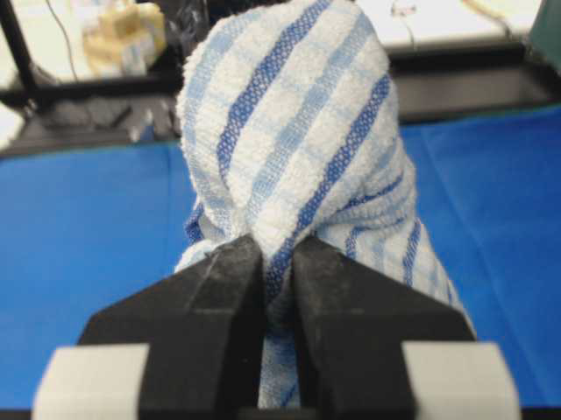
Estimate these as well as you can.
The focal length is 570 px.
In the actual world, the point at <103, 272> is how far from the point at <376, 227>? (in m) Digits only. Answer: 0.400
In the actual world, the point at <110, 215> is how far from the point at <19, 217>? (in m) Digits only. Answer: 0.095
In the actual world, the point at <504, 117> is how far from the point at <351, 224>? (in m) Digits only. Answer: 0.560
